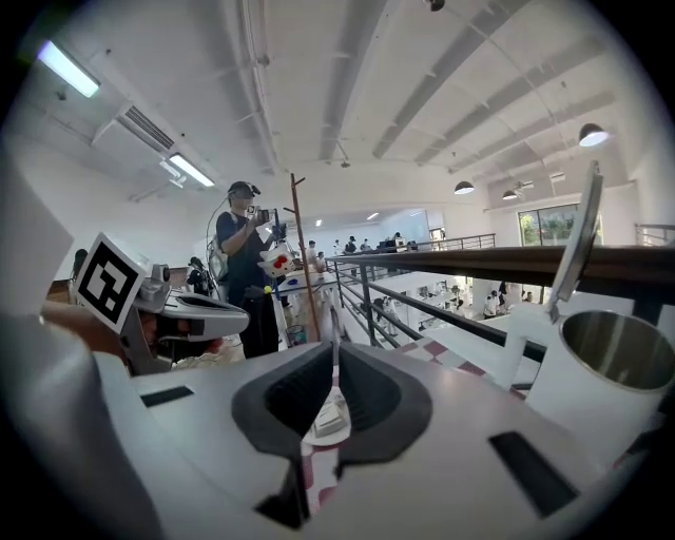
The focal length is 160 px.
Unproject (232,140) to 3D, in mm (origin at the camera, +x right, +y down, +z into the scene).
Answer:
(-1991, -2357, 2191)

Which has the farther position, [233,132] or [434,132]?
[434,132]

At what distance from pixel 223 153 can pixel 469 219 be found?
782.1 cm

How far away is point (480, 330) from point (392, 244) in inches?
200.98

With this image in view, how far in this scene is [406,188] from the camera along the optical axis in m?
4.49

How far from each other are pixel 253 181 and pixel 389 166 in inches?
156.13

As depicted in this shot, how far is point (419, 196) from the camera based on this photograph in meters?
4.59

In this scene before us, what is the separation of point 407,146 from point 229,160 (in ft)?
14.88

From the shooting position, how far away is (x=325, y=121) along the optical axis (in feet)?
8.17

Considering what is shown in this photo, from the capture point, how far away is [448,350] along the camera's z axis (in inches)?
15.22

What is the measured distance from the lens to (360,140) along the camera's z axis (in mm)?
3227

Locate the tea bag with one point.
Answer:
[328,419]

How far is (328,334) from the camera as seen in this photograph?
2.12 meters

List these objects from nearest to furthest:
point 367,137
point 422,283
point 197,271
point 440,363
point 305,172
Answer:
point 440,363 < point 197,271 < point 367,137 < point 305,172 < point 422,283

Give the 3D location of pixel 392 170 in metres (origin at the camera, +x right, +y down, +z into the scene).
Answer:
(1.670, -2.955, 4.336)

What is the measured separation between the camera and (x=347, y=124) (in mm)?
2499

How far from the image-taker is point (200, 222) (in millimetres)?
3413

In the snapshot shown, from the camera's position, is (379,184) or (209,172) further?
(379,184)
